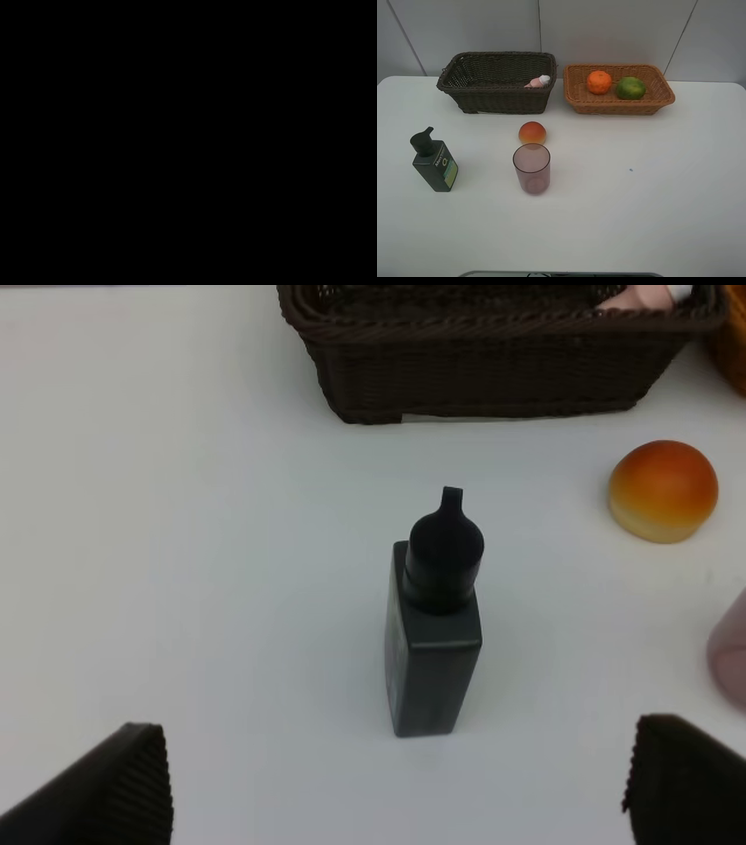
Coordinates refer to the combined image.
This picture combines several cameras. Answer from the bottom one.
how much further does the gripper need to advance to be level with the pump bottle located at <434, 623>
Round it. That'd be 15 centimetres.
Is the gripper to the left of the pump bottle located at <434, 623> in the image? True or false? True
